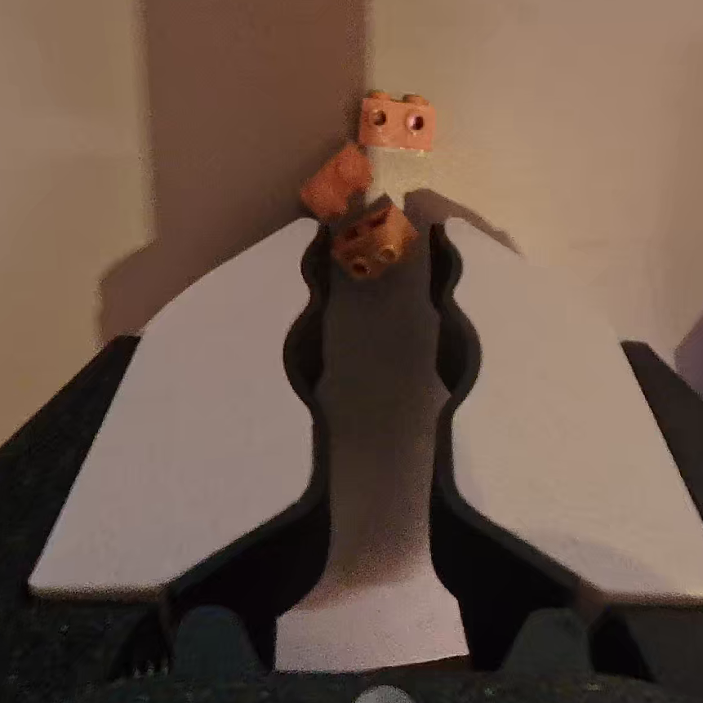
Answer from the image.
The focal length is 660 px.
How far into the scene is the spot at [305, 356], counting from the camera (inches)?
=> About 4.0 in.
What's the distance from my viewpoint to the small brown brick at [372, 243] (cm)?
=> Looks like 14.1 cm.
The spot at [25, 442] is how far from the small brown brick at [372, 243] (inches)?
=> About 3.2 in.
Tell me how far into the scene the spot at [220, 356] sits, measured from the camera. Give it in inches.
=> I'd estimate 3.6 in.
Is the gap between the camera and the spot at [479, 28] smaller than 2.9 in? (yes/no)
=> No.
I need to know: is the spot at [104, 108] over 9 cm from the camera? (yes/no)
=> Yes.
